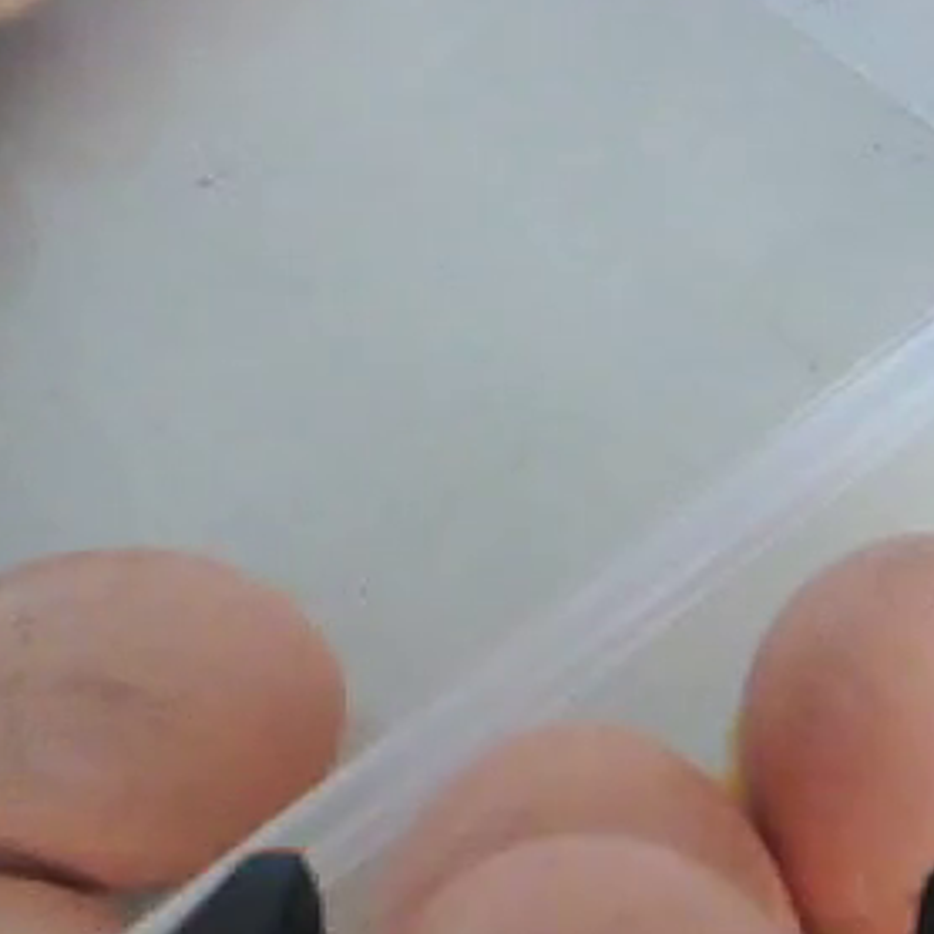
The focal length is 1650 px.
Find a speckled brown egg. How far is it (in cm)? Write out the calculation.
Location: (105, 720)
Opposite edges: (112, 552), (112, 885)
Apparent size = 885 - 552 = 333 px
Real size ≈ 4.0 cm
Depth = focal length * real size / apparent size = 1650 * 4.0 / 333 = 19.8 cm
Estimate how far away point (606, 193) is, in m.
0.283
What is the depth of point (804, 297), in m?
0.262
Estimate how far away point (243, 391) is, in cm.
27.3
